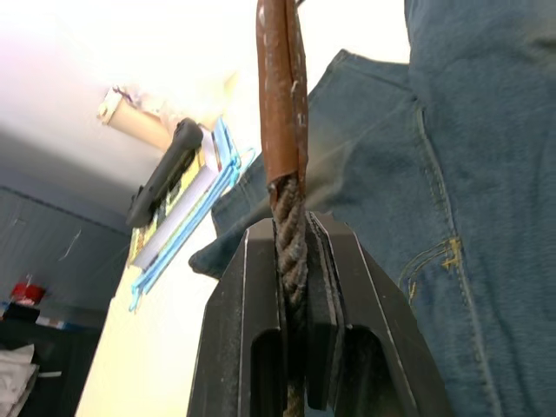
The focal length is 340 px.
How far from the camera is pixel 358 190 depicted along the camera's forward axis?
0.265 m

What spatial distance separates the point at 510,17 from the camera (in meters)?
0.221

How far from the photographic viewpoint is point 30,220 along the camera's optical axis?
96.3 centimetres

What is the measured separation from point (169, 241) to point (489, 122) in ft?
1.656

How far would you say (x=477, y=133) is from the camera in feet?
0.651

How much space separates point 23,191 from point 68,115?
10.11 inches

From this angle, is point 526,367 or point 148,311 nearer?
point 526,367

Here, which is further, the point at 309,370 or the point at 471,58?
the point at 471,58

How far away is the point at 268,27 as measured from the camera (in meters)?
0.068

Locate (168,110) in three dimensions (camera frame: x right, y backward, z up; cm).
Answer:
(-23.3, -76.6, 22.2)

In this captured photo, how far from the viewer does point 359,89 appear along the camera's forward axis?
0.323 m

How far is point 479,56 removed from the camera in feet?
0.722

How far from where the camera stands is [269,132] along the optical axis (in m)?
0.068

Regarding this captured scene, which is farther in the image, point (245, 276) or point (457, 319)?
point (457, 319)

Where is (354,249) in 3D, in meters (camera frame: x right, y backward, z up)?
(0.019, -0.072, -0.009)

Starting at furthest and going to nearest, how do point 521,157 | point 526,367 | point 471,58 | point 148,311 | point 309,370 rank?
point 148,311 → point 471,58 → point 521,157 → point 526,367 → point 309,370

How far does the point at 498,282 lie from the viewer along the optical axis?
160 millimetres

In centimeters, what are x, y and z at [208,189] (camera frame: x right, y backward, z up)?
(-10.2, -55.4, 2.8)

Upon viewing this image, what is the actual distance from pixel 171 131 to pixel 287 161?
774mm

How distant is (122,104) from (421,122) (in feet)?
2.174

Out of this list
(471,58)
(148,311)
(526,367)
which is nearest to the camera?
(526,367)

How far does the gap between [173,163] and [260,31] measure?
0.546 meters

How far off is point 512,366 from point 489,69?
177 millimetres
